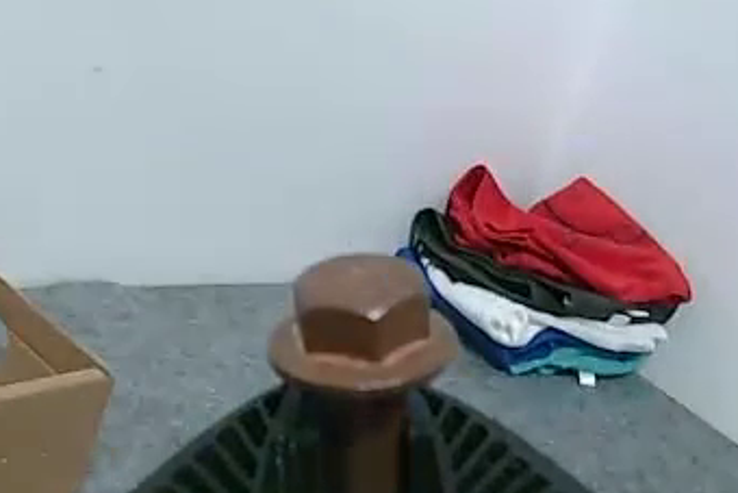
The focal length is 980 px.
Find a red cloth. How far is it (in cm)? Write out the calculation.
Location: (576, 237)
Edges: (450, 193), (677, 261)
Size in pixels = sqrt((677 - 450)**2 + (261 - 193)**2) = 237 px
Real size ~ 18.5 cm
Distance = focal length * real size / size in pixels = 980 * 18.5 / 237 = 76.5 cm
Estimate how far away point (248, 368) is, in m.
0.559
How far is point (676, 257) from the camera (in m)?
0.769
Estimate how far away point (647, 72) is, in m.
0.781
